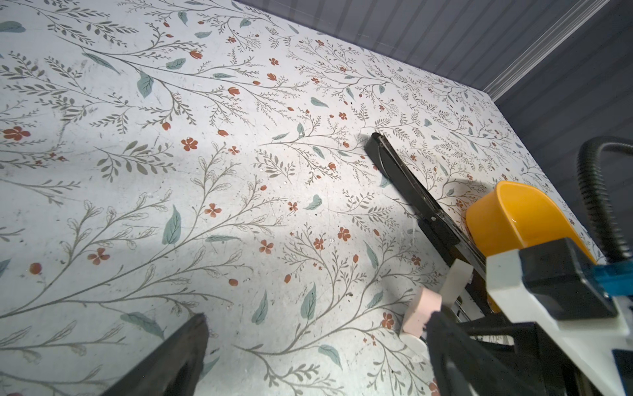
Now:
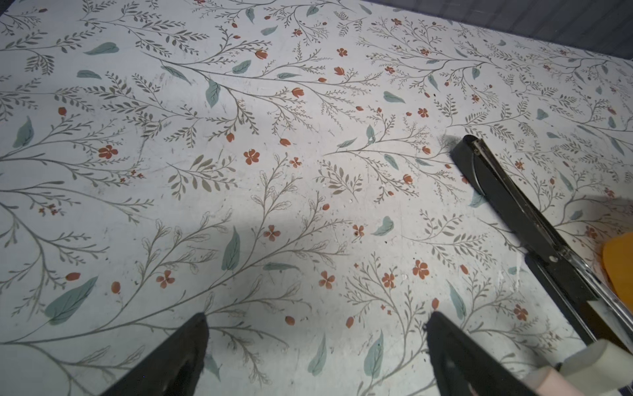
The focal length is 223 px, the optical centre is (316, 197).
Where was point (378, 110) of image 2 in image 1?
[306, 111]
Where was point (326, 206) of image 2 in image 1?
[264, 187]
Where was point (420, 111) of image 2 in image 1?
[341, 114]
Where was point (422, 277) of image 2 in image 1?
[345, 240]
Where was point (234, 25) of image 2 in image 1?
[166, 24]
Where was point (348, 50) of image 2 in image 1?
[279, 60]
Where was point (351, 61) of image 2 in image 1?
[282, 70]
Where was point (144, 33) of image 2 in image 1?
[58, 18]
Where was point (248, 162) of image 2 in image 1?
[186, 149]
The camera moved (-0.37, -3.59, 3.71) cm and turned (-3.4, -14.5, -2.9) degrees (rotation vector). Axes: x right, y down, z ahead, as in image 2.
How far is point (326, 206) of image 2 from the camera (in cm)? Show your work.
Match in image 1: (264, 187)
Lens distortion: small
Without the rotation = (264, 187) rotated by (3.4, 14.5, 2.9) degrees = (322, 173)
Shift in y = 173 - 206 = -33 px
Pixels from centre = 173 - 197 = -24 px
Depth = (focal length * move down - pixels from centre * move ahead) / shift = (223 * (-3.59) - (-24) * 3.71) / (-33) = (-800.57 - (-89.04)) / (-33) = -711.53 / (-33) = 21.6 cm
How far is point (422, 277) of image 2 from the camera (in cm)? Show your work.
Match in image 1: (345, 240)
Lens distortion: small
Without the rotation = (345, 240) rotated by (3.4, 14.5, 2.9) degrees = (403, 232)
Shift in y = 232 - 277 = -45 px
Pixels from centre = 232 - 197 = 35 px
Depth = (focal length * move down - pixels from centre * move ahead) / shift = (223 * (-3.59) - 35 * 3.71) / (-45) = (-800.57 - 129.85) / (-45) = -930.42 / (-45) = 20.7 cm
